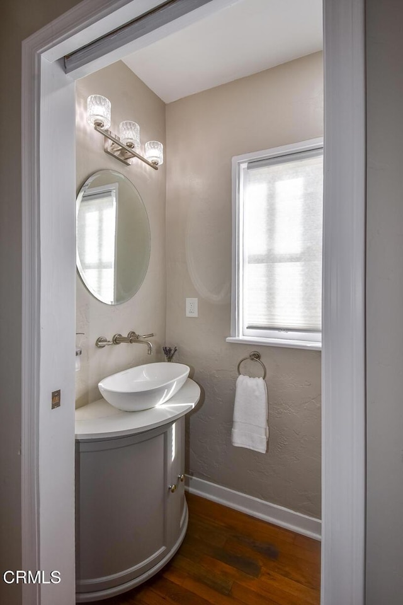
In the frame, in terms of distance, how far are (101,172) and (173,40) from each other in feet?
2.63

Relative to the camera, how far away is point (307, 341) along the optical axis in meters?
1.61

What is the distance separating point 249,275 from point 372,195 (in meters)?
1.30

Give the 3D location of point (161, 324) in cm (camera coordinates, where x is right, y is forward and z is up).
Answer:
(-28, 200, -16)

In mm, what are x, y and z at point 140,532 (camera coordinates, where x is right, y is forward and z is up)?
(-265, 1249, -1002)

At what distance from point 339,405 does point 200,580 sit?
4.51ft

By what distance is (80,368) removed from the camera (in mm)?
1413

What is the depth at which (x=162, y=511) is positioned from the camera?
1332 mm

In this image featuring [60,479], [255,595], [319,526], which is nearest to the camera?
[60,479]

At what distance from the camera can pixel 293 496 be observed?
5.33 ft

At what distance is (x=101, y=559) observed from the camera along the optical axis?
1.17 meters

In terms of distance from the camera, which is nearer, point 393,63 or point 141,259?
point 393,63

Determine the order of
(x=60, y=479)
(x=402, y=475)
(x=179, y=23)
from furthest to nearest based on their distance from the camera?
(x=60, y=479) → (x=179, y=23) → (x=402, y=475)

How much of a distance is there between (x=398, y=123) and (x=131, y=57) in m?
1.76

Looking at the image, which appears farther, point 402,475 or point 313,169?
point 313,169

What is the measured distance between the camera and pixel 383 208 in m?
0.47

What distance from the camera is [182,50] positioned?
1.57m

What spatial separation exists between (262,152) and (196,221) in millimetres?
570

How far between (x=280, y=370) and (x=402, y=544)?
120 centimetres

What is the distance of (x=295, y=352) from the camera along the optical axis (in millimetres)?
1612

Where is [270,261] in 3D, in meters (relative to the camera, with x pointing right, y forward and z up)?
(0.41, 1.71, 0.24)

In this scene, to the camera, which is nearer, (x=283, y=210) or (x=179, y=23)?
(x=179, y=23)

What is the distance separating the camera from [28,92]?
0.88 meters
